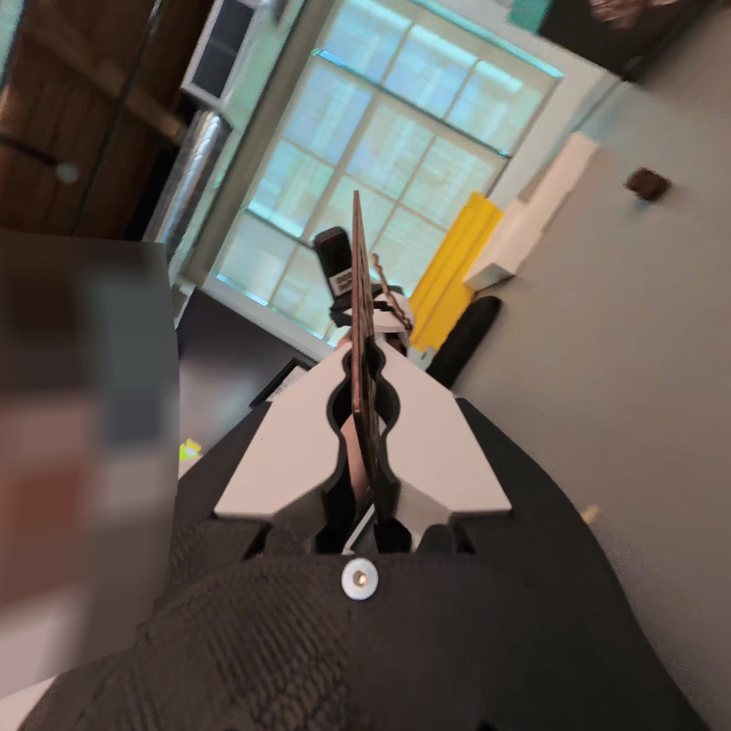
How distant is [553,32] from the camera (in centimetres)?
35.3

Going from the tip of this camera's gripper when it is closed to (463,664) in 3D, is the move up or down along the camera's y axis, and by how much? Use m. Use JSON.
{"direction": "down", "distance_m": 0.054}

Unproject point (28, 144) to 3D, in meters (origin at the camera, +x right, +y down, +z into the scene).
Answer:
(-2.147, -1.411, 1.955)

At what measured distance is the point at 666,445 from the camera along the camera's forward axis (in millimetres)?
96

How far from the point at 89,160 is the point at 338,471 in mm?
3388

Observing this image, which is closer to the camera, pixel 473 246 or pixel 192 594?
pixel 192 594

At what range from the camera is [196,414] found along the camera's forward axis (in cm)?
171.8

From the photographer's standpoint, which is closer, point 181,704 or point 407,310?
point 181,704

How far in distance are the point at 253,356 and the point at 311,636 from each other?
1702 mm

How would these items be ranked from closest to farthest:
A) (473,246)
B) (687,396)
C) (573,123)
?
1. (687,396)
2. (473,246)
3. (573,123)

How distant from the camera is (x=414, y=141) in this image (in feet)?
9.38

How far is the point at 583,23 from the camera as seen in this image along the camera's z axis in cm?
33.3

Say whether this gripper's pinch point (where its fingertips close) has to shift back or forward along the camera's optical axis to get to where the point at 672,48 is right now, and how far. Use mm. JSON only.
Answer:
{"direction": "forward", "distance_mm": 156}

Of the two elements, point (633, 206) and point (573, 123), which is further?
point (573, 123)

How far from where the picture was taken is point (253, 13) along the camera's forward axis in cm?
203.3

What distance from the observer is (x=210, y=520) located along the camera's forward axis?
0.06m

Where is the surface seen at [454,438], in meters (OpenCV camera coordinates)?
(0.023, 0.019, 0.081)

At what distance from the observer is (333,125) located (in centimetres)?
294.4

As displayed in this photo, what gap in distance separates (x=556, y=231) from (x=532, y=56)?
353.0cm

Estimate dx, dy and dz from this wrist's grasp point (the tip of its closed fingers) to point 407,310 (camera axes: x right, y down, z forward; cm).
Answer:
(4.3, -4.1, 15.1)

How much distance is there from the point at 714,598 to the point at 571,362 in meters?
0.12

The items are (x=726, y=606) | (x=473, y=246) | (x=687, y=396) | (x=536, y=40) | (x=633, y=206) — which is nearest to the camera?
(x=726, y=606)

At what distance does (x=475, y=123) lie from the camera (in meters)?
2.77

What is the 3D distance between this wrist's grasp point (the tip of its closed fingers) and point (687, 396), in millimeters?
121

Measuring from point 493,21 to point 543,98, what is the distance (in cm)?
74.9

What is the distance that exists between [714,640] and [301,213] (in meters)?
3.49

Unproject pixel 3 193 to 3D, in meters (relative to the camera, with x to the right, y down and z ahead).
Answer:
(-2.315, -1.103, 1.964)
